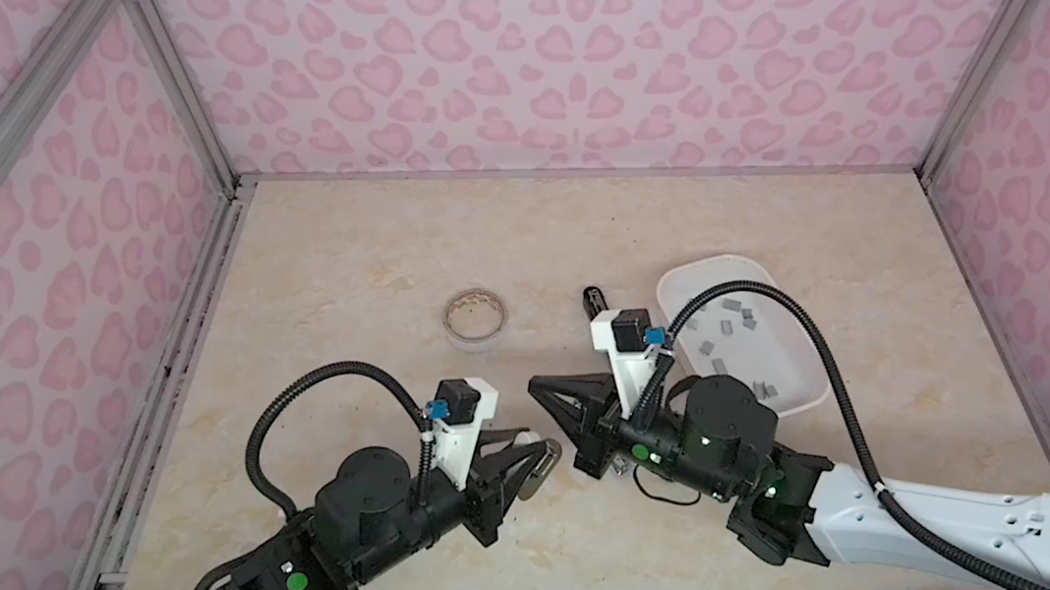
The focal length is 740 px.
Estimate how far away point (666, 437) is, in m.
0.644
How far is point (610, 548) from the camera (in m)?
0.853
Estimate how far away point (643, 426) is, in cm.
62.9
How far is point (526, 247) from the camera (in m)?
1.141
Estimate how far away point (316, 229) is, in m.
1.175
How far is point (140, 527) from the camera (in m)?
0.882
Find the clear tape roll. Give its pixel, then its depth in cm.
(476, 315), 105.5 cm
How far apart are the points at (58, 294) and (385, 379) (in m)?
0.524
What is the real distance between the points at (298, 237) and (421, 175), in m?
0.228
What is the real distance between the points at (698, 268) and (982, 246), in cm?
48.1
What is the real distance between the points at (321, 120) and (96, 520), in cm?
63.8
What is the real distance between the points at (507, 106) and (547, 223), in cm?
19.5
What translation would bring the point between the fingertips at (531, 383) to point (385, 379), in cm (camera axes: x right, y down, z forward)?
-11.7, -2.7, -12.3
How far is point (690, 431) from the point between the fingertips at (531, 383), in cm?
18.5
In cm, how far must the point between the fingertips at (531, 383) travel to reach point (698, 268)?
40.1
